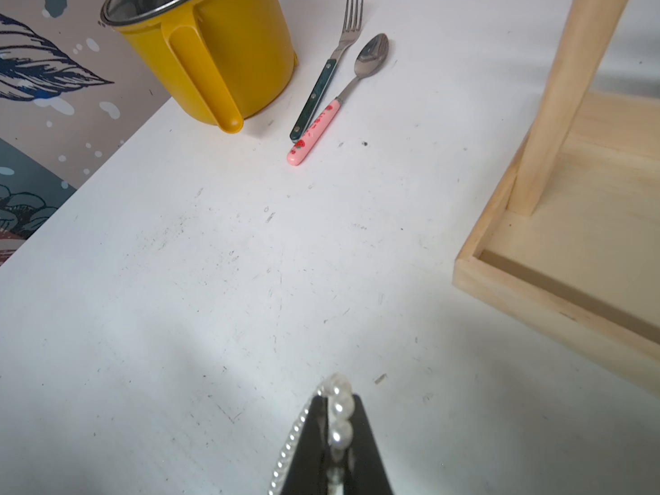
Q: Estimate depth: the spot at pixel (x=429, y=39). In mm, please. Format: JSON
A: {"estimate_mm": 329}
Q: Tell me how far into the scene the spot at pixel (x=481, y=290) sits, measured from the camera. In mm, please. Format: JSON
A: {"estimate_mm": 182}
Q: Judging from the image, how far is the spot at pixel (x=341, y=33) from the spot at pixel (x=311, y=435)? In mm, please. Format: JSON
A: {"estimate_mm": 429}
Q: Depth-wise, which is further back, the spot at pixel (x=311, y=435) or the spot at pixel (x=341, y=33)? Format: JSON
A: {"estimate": "spot at pixel (x=341, y=33)"}
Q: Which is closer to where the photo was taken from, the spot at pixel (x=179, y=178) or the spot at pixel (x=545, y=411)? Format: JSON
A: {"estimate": "spot at pixel (x=545, y=411)"}
